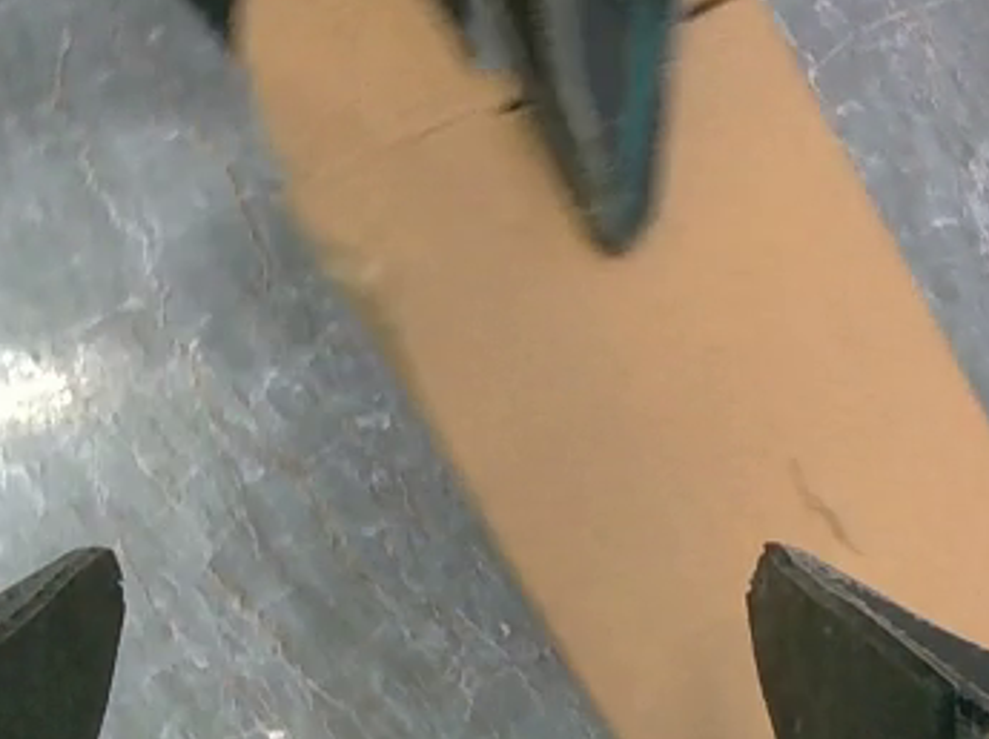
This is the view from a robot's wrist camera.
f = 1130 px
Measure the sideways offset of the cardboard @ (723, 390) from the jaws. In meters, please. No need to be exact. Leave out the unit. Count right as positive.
0.05

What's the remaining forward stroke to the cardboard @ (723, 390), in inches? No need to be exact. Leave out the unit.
2

